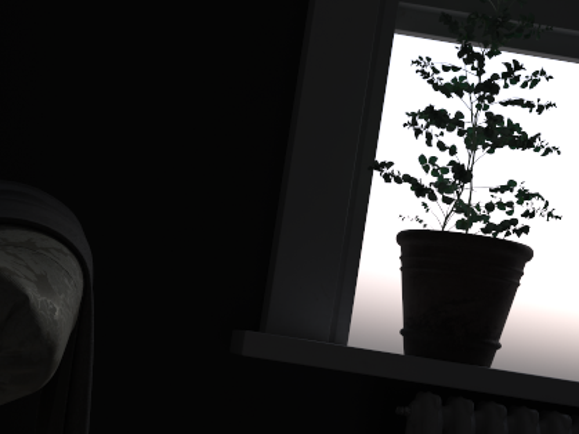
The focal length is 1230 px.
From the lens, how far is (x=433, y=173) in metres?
3.61

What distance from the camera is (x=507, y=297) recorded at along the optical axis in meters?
3.40

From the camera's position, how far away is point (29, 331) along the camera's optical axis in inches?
70.9

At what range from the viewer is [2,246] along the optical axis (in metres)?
2.01

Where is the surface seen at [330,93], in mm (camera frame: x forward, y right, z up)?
(3506, 112, 344)

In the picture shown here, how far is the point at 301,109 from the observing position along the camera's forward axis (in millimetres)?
3489

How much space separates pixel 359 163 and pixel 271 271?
396 millimetres

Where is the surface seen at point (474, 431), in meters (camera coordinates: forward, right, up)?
(3.24, 0.48, -0.56)

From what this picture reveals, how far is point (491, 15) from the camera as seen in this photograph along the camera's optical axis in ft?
11.9

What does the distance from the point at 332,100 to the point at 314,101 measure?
2.0 inches

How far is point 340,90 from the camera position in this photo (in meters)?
3.51

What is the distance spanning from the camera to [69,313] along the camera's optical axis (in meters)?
1.95

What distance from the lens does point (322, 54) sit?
351 cm

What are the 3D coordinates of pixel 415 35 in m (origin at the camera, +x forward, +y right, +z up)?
(3.67, 0.36, 0.52)
